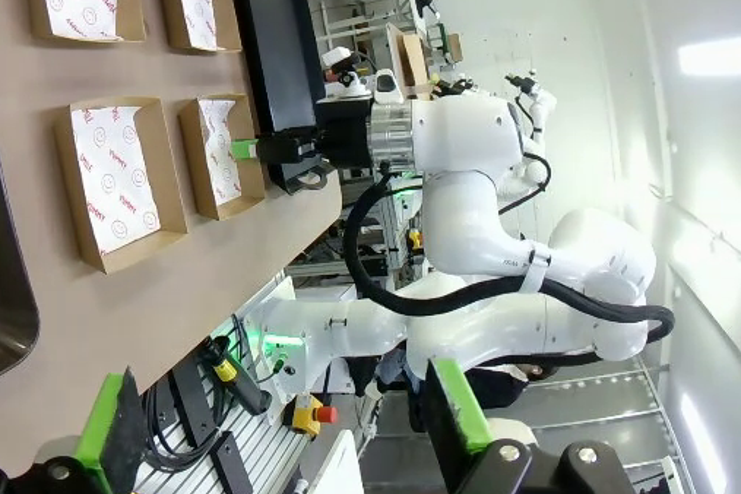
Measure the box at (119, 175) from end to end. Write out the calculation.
True size ≈ 15.5 cm
Edges: (104, 98), (137, 260)
Apparent size = √((137 − 104)² + (260 − 98)²) = 165 px
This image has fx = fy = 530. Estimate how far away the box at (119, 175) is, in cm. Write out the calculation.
Depth = focal length × true size / apparent size = 530 × 15.5 / 165 = 49.8 cm
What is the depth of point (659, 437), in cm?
290.3
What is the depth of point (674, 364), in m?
3.110
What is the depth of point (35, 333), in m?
0.333
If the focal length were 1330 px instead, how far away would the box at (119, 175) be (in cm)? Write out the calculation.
Depth = focal length × true size / apparent size = 1330 × 15.5 / 165 = 124.9 cm
